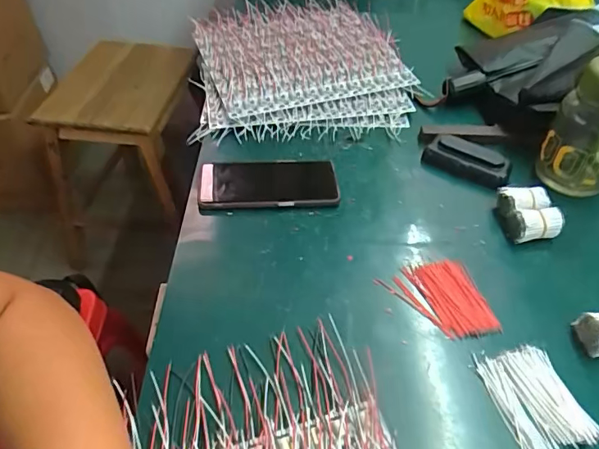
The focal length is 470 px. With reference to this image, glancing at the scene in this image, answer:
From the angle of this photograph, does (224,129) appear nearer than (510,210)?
No

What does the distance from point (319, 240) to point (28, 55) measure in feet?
3.771

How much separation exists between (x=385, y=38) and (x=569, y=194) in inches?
14.35

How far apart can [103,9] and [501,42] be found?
110.8 centimetres

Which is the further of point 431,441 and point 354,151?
point 354,151

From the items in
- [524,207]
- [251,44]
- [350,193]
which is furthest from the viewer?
[251,44]

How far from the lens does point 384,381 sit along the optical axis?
41.5 centimetres

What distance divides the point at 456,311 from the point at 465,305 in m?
0.012

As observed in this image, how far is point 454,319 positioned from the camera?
17.80 inches

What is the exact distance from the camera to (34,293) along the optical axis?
343 millimetres

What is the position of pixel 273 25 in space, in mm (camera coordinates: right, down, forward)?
(-44, -331, 787)

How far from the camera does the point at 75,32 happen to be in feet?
4.872

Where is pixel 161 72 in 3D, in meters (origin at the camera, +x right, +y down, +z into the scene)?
(-0.319, -0.353, 1.103)

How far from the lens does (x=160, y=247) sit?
1215 millimetres

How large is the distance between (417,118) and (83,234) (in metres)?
0.949

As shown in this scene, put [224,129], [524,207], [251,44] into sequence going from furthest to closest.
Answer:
[251,44]
[224,129]
[524,207]

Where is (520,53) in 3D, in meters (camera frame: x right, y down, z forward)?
(0.312, -0.241, 0.661)

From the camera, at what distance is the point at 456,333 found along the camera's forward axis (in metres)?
0.445

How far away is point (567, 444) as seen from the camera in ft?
1.229

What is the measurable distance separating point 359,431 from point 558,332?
0.224 meters

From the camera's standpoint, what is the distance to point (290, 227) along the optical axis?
52.8 cm

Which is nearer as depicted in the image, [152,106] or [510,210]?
[510,210]

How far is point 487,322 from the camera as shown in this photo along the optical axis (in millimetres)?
449
